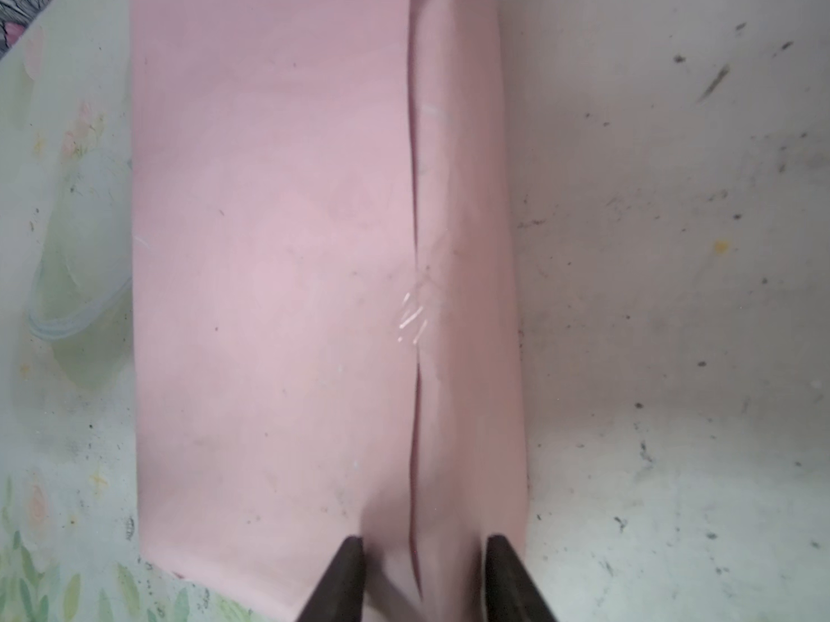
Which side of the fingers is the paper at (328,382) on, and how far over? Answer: Left: 1.0 in.
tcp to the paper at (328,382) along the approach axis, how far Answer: 1.0 in.
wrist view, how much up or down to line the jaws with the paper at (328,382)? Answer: Up: 1.3 in.
